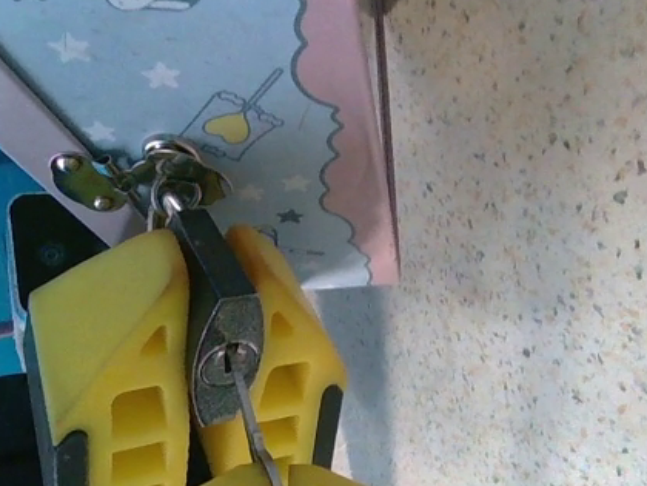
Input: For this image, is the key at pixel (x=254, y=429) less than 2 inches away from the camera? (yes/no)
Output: no
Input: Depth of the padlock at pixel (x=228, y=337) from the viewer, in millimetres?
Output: 102
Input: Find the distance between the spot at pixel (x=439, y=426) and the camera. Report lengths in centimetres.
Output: 28.5
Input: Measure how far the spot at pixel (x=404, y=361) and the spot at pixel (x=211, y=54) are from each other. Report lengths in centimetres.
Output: 23.6
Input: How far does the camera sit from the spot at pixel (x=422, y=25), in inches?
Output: 8.6
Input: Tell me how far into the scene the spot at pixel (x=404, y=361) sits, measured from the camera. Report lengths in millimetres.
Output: 311
